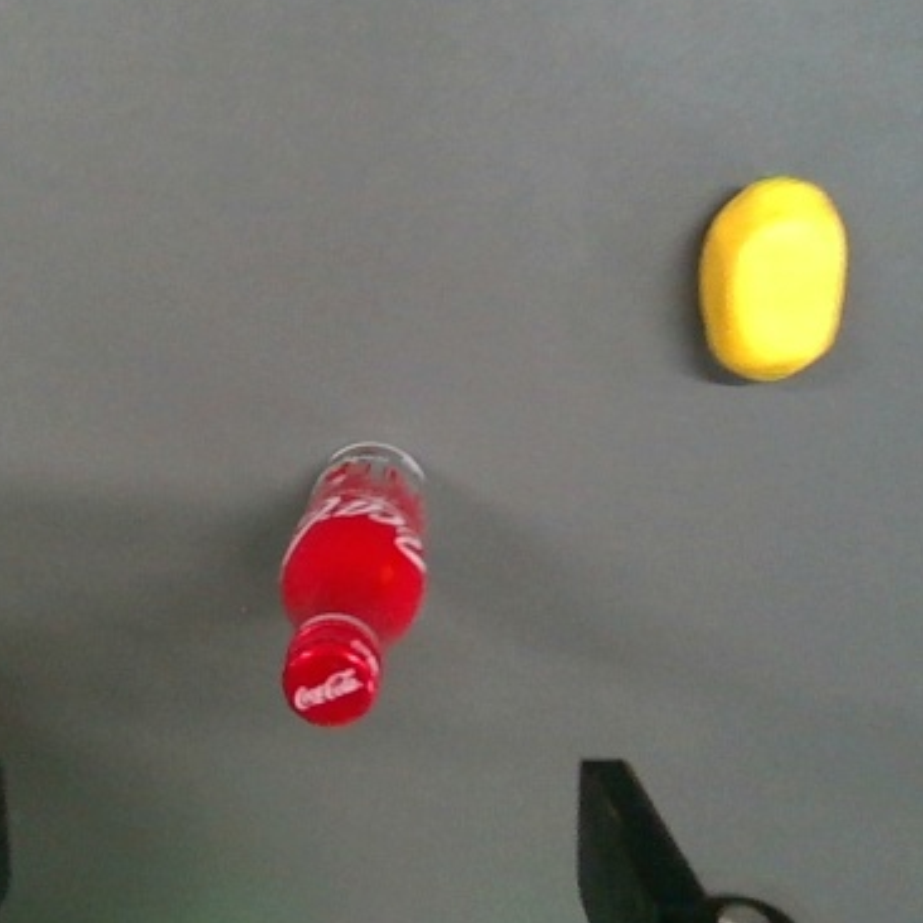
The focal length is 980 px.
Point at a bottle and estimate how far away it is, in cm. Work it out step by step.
Pixel: (356, 556)
Edges: (281, 585), (424, 585)
Size in the image = 424 − 281 = 143 px
Real size ≈ 5.2 cm
Depth = focal length × real size ÷ size in the image = 980 × 5.2 ÷ 143 = 35.6 cm
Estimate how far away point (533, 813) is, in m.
0.493
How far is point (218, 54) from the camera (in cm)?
41.6
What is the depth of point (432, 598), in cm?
46.9
